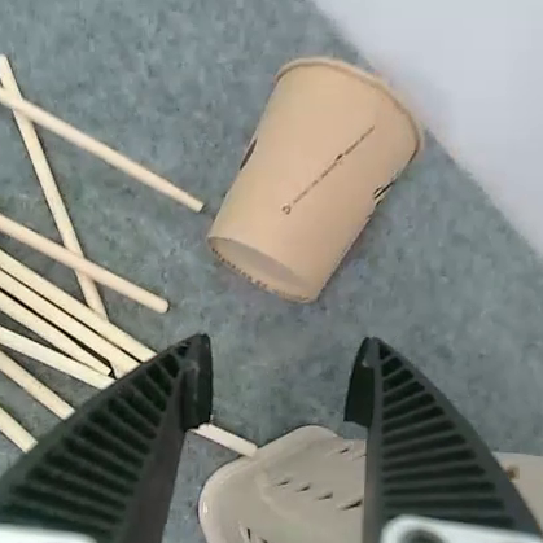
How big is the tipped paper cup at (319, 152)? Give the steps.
Actual size ≈ 10.3 cm
Edges: (238, 271), (373, 75)
Apparent size = √((373 − 238)² + (271 − 75)²) = 238 px
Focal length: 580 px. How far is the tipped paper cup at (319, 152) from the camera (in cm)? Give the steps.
Distance = focal length × actual size ÷ apparent size = 580 × 10.3 ÷ 238 = 25.1 cm
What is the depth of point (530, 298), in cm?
33.8
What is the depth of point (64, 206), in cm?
24.6
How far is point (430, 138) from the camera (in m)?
0.341
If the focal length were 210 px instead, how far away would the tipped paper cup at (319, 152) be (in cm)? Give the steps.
Distance = focal length × actual size ÷ apparent size = 210 × 10.3 ÷ 238 = 9.1 cm
